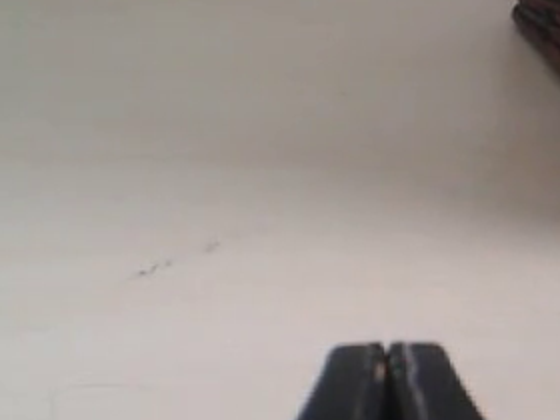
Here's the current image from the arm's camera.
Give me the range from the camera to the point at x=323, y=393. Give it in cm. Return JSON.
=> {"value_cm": 10.2}
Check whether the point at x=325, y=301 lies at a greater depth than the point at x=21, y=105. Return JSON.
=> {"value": false}
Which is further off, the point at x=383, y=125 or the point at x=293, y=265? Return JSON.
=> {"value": "point at x=383, y=125"}
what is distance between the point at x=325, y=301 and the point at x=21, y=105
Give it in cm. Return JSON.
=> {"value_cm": 18.2}
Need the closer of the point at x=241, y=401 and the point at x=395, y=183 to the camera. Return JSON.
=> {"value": "point at x=241, y=401"}
